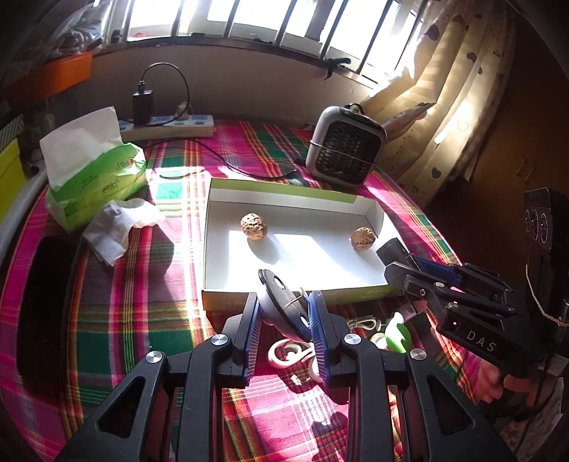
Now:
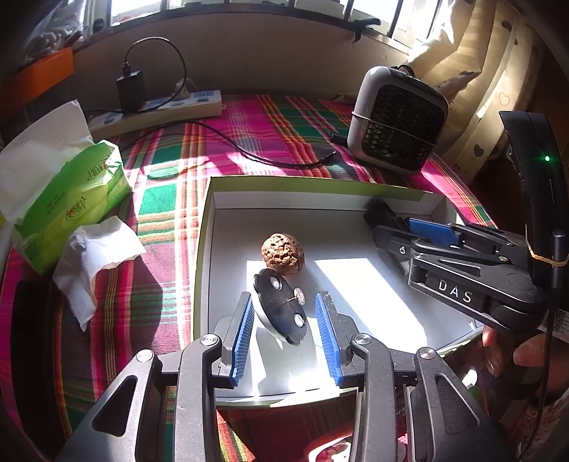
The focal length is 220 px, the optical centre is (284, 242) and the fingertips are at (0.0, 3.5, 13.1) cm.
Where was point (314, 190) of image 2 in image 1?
[279, 192]
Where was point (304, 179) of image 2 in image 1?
[272, 184]
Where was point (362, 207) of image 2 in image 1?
[311, 206]
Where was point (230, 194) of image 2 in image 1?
[221, 191]
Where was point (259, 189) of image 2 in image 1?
[241, 189]
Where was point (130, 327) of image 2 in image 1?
[148, 265]
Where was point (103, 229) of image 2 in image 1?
[129, 204]
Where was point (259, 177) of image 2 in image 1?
[242, 181]
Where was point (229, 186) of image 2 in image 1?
[221, 185]
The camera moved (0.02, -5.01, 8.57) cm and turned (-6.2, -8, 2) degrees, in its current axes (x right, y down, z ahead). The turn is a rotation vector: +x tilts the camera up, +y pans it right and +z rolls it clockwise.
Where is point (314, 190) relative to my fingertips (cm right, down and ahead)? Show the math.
Same point in image 1: (279, 192)
Lens distortion: small
Without the rotation = (279, 192) rotated by (6.2, 8, -2) degrees = (308, 165)
Shift in y = 165 - 190 = -25 px
Pixels from centre = 165 - 242 = -77 px
Depth = (focal length * move down - pixels from centre * move ahead) / shift = (220 * (-5.01) - (-77) * 8.57) / (-25) = (-1102.2 - (-659.89)) / (-25) = -442.31 / (-25) = 17.7 cm
Right of the camera = (x - centre x) * depth / focal length = (314 - 284) * 17.7 / 220 = 2.4 cm
Down from the camera = (y - centre y) * depth / focal length = (190 - 242) * 17.7 / 220 = -4.2 cm
Offset = (right, down, depth) - fingertips = (2.4, -4.2, 17.7) - (0.0, 3.5, 13.1) = (2.4, -7.7, 4.6) cm
Is that point where the fingertips would close? no
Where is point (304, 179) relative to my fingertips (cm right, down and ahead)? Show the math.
Same point in image 1: (272, 184)
Lens distortion: small
Without the rotation = (272, 184) rotated by (6.2, 8, -2) degrees = (300, 157)
Shift in y = 157 - 179 = -22 px
Pixels from centre = 157 - 242 = -85 px
Depth = (focal length * move down - pixels from centre * move ahead) / shift = (220 * (-5.01) - (-85) * 8.57) / (-22) = (-1102.2 - (-728.45)) / (-22) = -373.75 / (-22) = 17.0 cm
Right of the camera: about 1.6 cm
Down from the camera: about -5.0 cm
Offset = (right, down, depth) - fingertips = (1.6, -5.0, 17.0) - (0.0, 3.5, 13.1) = (1.6, -8.5, 3.9) cm
Is that point where the fingertips would close? no
